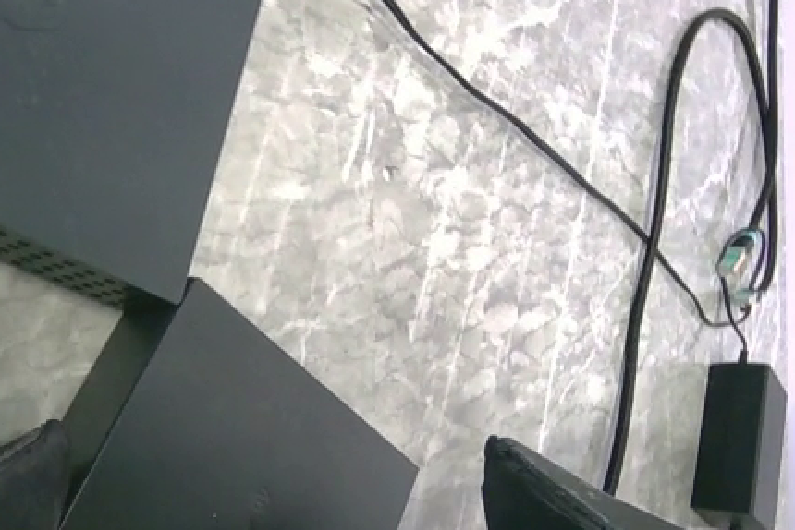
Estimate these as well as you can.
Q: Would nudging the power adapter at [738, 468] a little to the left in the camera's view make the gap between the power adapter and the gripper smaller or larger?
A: Smaller.
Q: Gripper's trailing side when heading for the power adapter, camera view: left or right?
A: Left.
